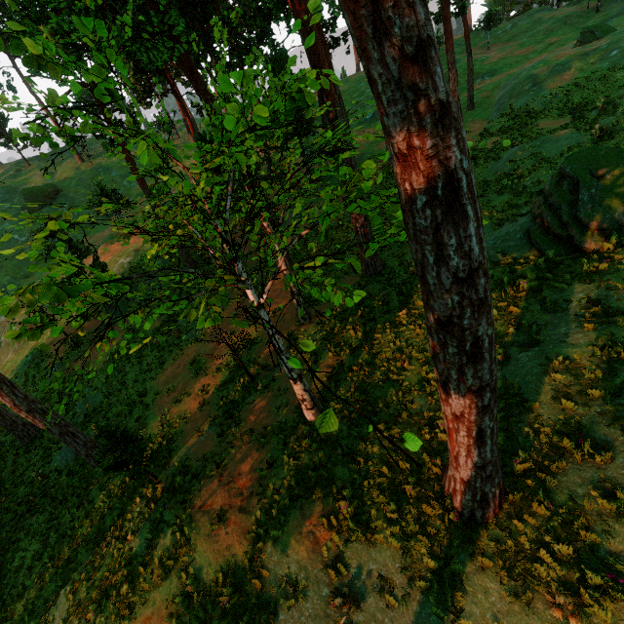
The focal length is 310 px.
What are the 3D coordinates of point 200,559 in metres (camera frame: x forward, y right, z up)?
(9.23, -3.30, -7.31)

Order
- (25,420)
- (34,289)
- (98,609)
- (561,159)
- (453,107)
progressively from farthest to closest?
1. (25,420)
2. (561,159)
3. (98,609)
4. (34,289)
5. (453,107)

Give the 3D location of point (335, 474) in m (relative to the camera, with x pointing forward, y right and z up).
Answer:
(9.30, 0.71, -4.84)

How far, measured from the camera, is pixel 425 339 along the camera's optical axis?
38.0 ft

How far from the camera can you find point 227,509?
1000 centimetres

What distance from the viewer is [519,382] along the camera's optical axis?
8328 mm

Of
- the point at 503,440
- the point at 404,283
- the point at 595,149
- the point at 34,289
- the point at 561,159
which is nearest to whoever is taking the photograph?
the point at 34,289

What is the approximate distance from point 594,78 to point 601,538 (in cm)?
3485

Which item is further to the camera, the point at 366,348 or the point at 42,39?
the point at 366,348

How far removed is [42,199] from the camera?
173 ft

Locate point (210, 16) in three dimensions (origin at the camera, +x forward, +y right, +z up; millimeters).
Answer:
(35125, -11471, 33314)

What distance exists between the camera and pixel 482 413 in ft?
16.5

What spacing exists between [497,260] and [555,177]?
336 centimetres

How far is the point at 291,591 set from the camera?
308 inches

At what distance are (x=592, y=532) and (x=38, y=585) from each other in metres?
19.2

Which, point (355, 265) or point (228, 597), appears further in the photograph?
point (228, 597)

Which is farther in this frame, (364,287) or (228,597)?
(364,287)

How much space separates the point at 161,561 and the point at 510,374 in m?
12.0

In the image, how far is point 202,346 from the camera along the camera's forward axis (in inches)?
770

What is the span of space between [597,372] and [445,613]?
6276 mm

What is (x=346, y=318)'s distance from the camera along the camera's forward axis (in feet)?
49.8

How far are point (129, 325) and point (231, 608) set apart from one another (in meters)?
25.7

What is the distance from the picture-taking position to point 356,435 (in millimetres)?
9977
